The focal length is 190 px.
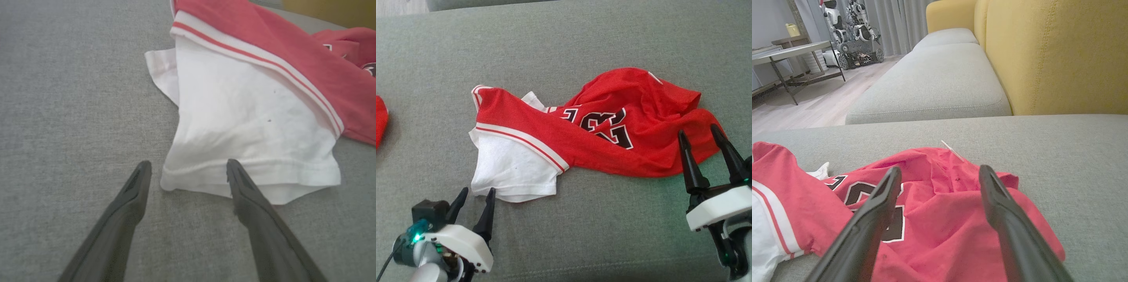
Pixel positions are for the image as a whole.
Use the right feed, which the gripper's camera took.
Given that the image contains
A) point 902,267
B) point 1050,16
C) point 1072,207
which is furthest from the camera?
point 1050,16

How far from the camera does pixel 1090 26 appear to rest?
0.40 metres

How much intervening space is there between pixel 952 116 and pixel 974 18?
232.9cm

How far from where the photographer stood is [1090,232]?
0.18 meters

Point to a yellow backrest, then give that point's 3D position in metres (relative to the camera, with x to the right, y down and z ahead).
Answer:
(1077, 54), at (0.301, -0.188, 0.431)

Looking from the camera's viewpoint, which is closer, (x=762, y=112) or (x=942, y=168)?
(x=942, y=168)

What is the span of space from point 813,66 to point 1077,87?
350.0cm

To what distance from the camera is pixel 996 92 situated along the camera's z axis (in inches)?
25.18

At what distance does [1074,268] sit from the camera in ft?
0.53

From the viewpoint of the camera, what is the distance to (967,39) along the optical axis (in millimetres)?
1629

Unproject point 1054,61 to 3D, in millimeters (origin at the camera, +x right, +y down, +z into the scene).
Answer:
(260, -180, 452)

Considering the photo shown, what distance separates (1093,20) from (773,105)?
2.60 metres

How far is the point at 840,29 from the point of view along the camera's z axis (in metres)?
3.17

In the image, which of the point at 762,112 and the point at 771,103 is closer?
the point at 762,112

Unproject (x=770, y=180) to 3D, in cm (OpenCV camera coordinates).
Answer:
(-22.5, 5.2, 24.2)

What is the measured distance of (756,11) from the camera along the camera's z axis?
7.763ft

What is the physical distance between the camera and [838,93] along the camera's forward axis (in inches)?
80.12

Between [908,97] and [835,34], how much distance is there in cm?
333.0
